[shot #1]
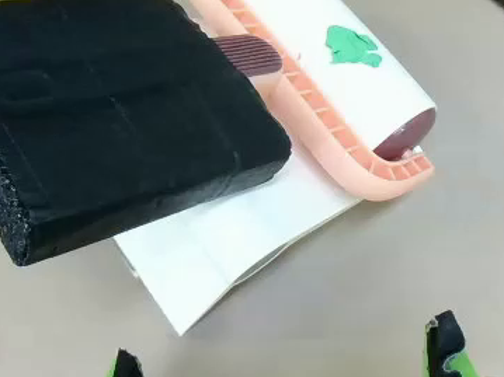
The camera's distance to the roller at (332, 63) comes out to 8 inches.
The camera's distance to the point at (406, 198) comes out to 10 inches.
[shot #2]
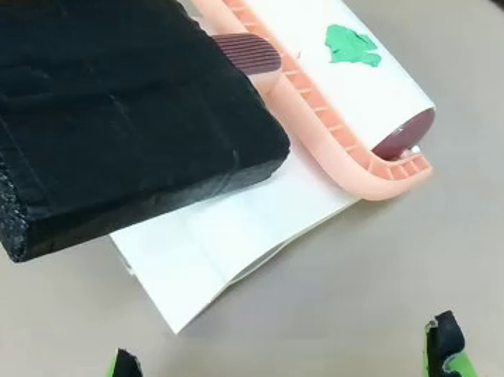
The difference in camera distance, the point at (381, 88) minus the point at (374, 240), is -2 inches.
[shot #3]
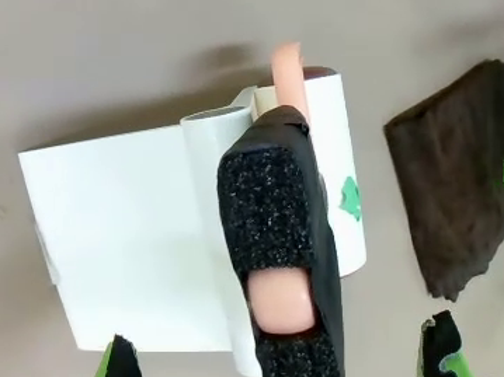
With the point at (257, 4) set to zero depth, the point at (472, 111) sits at 3 inches.
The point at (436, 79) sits 15 inches from the camera.
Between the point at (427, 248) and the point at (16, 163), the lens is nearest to the point at (16, 163).
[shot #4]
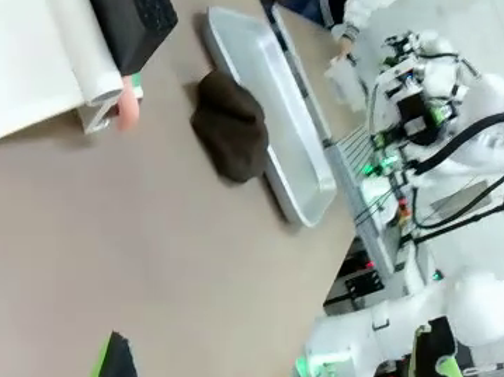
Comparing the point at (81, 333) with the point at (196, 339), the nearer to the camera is the point at (81, 333).
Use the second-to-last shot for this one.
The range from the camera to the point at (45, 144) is 9 inches.
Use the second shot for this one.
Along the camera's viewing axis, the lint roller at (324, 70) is 8 inches out.
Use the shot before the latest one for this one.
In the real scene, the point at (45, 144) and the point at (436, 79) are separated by 11 inches, point to point.
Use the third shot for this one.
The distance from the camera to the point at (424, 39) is 14 inches.
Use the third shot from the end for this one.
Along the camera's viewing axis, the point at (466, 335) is 9 inches out.
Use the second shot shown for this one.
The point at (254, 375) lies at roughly 9 inches from the camera.
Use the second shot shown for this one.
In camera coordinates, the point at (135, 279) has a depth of 9 inches.
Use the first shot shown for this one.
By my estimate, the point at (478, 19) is 11 inches from the camera.
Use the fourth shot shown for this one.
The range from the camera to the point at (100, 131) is 16 inches.
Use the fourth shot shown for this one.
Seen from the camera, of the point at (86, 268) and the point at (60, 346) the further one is the point at (86, 268).
